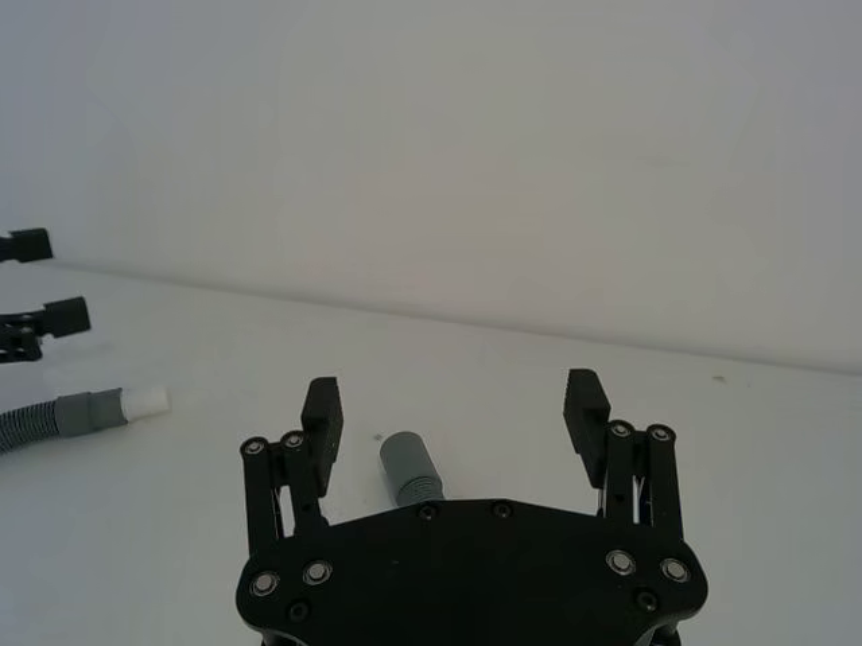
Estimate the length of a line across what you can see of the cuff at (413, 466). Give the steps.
True span ~ 2.5 cm
Edges: (385, 474), (432, 462)
Apparent span = sqrt((432 - 385)**2 + (474 - 462)**2) = 49 px
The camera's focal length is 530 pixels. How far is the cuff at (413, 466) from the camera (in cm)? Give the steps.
Depth = focal length * true span / apparent span = 530 * 2.5 / 49 = 27.0 cm
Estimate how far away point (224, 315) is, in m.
0.44
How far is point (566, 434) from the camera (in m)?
0.33
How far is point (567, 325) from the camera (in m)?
0.41
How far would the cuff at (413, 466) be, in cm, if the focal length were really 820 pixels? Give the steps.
Depth = focal length * true span / apparent span = 820 * 2.5 / 49 = 41.8 cm
